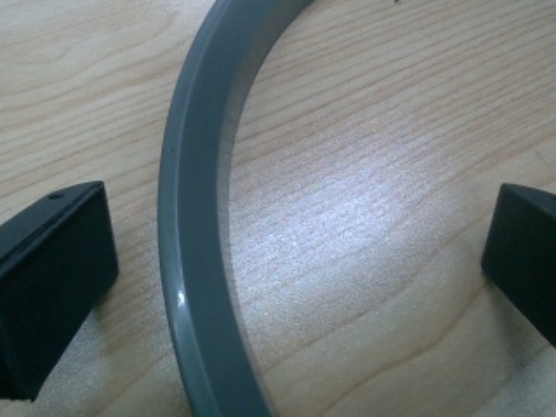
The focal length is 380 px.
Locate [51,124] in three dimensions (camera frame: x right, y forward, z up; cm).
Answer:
(-6.8, 11.2, 2.5)

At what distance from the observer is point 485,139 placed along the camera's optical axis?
0.113 meters

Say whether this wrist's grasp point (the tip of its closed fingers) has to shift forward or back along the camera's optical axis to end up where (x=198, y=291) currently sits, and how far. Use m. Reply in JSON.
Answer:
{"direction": "back", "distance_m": 0.034}

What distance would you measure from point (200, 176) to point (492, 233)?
6.7cm

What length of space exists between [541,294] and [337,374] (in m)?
0.046

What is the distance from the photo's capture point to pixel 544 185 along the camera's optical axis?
0.352 feet

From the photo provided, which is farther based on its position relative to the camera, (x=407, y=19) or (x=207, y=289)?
(x=407, y=19)

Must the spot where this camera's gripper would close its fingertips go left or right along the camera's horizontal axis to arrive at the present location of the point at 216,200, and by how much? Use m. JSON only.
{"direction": "left", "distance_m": 0.019}

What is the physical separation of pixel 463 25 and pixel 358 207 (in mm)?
81

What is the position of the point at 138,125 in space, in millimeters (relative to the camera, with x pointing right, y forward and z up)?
(-42, 112, 25)

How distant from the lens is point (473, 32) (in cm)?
12.9

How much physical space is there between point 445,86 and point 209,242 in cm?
9.2

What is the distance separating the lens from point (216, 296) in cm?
7.5

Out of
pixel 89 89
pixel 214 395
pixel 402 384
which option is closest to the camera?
pixel 214 395

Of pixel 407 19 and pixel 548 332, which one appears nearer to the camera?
pixel 548 332

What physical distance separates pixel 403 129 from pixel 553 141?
1.79 inches

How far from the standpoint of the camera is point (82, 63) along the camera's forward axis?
121mm

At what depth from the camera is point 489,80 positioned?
12.1cm

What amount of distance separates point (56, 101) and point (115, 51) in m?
0.025

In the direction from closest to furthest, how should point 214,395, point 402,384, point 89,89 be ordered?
point 214,395 → point 402,384 → point 89,89

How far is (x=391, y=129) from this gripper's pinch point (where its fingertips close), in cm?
3.6

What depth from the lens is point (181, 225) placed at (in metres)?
0.077

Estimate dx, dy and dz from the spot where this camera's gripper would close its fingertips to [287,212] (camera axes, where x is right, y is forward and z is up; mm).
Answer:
(-2, -6, -6)

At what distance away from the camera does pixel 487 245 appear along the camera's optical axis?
9.5cm

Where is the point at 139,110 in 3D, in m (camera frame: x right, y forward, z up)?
(-0.042, 0.114, 0.030)

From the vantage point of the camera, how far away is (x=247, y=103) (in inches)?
4.55

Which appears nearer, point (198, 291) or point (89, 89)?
point (198, 291)
